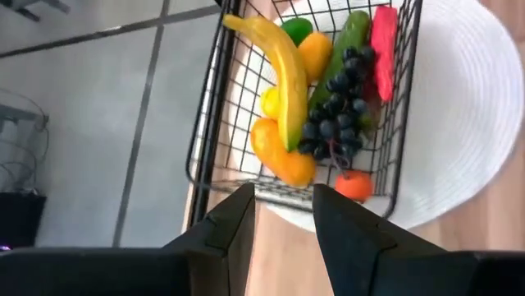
### From the fingertips, how far forward (along the gripper axis) is the yellow banana at <282, 74>? Round it.
about 25cm

### Using the camera on my hand, how far up or down is the yellow banana at <282, 74> from where I point? Round it.
up 3cm

